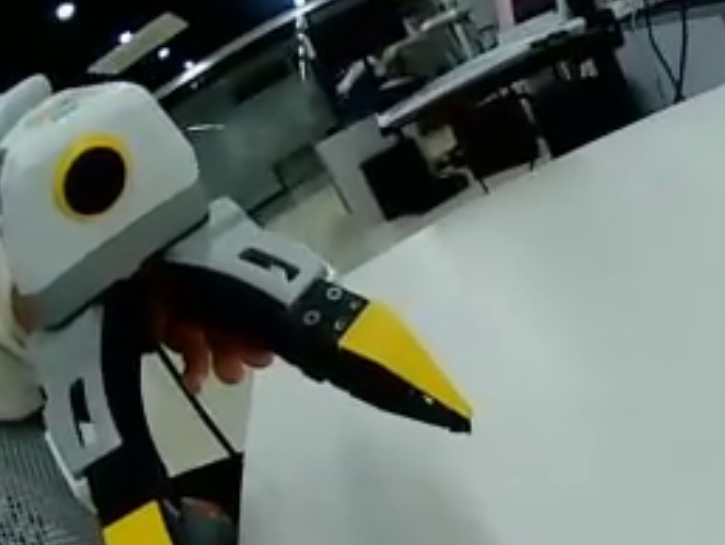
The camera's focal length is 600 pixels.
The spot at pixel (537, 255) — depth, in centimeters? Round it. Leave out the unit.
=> 37
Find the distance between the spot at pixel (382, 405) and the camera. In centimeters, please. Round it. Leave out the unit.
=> 18
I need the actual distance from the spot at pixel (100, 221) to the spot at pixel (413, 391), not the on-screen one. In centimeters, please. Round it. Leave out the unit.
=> 12
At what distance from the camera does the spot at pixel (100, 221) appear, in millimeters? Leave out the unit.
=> 193
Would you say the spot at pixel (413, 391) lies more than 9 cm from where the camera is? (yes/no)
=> yes
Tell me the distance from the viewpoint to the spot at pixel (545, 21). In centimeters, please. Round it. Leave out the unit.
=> 68
